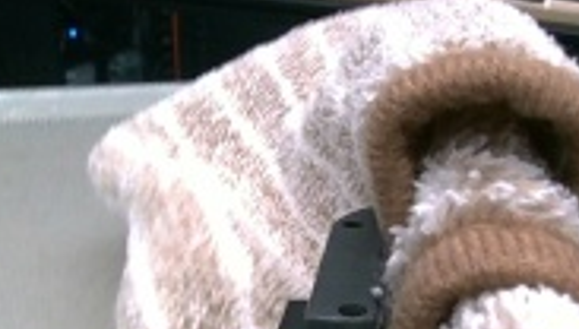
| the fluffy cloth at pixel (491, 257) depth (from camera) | 6.9 centimeters |
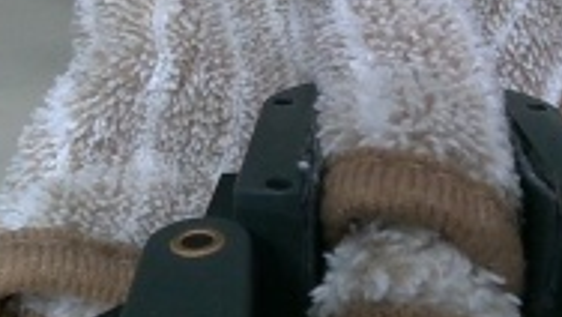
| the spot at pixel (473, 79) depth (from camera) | 8.9 centimeters |
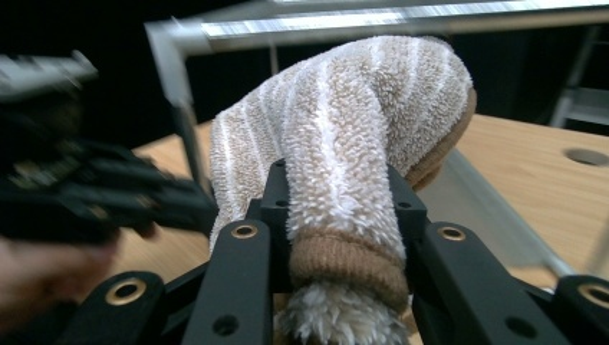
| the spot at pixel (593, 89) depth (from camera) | 137.7 centimeters |
